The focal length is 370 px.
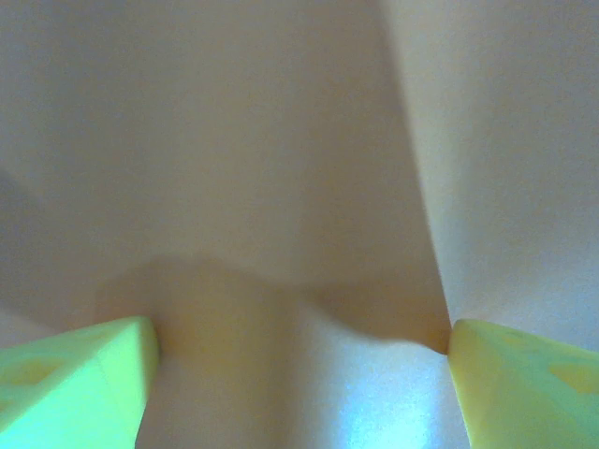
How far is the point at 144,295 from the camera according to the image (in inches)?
3.47

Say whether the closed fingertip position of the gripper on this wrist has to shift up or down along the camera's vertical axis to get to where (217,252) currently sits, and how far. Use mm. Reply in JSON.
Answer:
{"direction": "up", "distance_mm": 23}

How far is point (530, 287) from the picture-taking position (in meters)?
0.088

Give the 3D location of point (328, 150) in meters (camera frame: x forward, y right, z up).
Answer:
(0.080, 0.007, 0.016)

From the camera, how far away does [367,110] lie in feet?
0.255

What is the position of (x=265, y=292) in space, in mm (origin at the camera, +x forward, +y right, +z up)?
(88, -8, -17)

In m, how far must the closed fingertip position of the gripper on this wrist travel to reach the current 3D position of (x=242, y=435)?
0.032

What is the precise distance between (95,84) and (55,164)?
0.020 metres

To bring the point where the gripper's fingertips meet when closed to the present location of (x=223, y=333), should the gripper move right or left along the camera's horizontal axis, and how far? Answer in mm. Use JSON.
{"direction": "left", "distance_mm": 20}

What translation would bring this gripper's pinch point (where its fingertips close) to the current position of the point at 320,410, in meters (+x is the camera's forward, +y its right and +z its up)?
(0.001, 0.005, -0.020)

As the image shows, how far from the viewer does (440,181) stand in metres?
0.081

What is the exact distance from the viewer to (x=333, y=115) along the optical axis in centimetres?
7.8

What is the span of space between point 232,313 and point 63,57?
0.067m

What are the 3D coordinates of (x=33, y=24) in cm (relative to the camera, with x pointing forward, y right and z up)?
(7.4, -5.4, 4.0)

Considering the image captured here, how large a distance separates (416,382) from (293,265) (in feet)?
0.148

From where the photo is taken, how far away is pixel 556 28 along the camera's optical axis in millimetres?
74

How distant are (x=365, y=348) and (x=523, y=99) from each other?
67 millimetres

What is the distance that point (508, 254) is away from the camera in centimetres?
8.6

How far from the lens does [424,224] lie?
0.084 meters

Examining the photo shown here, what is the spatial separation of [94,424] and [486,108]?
0.101 metres

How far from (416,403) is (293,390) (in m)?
0.032

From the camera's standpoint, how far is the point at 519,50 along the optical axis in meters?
0.075
